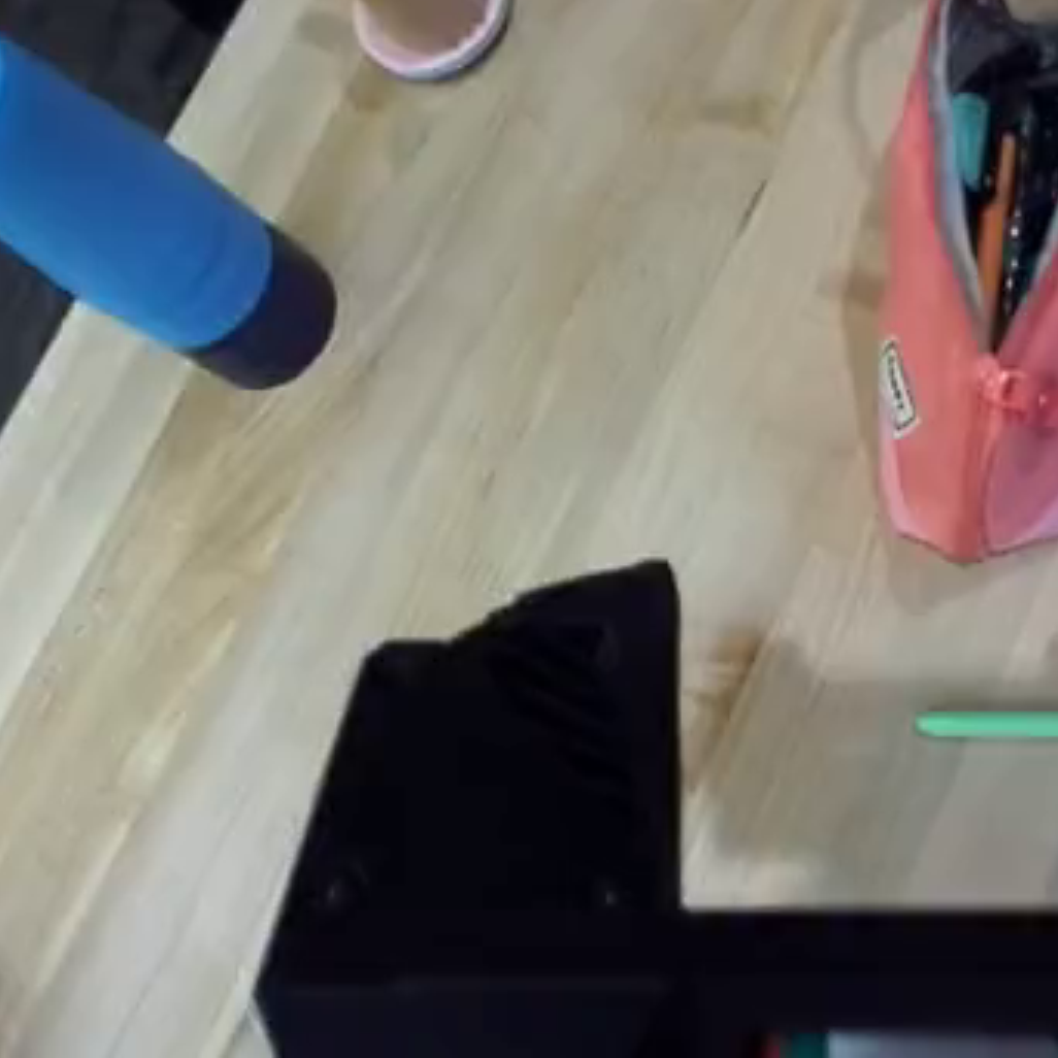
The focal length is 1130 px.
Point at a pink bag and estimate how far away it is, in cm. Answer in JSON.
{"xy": [994, 412], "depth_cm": 37.9}
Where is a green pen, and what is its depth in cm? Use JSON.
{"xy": [945, 722], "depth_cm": 44.5}
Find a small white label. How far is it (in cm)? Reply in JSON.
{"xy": [898, 394], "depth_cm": 43.2}
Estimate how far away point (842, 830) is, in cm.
44.9
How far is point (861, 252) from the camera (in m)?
0.502
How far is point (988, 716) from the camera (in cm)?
44.1
